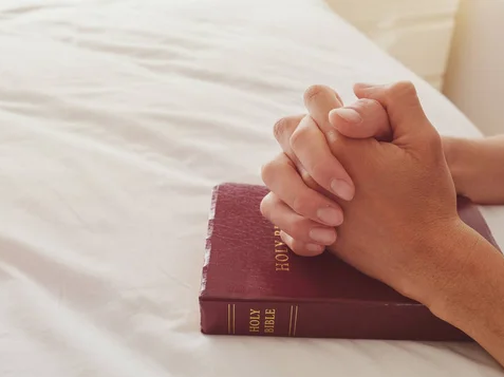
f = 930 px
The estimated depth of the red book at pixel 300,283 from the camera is 0.596 m.
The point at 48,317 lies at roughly 0.596 m from the camera.
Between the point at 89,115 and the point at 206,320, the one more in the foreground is the point at 206,320.
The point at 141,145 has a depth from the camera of 0.768 m.
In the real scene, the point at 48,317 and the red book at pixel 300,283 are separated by 0.163 m, point to point.
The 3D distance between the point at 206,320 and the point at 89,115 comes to 0.276 m.
